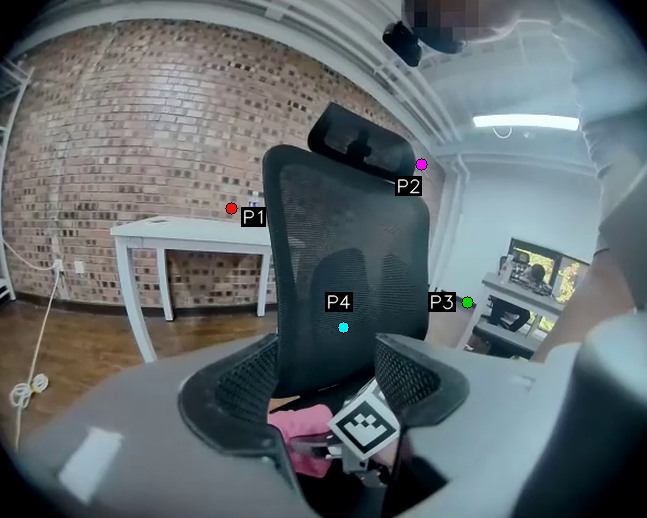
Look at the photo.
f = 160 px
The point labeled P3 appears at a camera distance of 222.9 centimeters.
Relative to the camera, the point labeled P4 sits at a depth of 31.9 centimeters.
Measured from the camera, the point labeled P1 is 101.8 centimeters away.
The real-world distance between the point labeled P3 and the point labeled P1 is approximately 347.6 centimeters.
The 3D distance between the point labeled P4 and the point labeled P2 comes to 273.2 centimeters.
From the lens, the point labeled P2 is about 205.3 centimeters away.
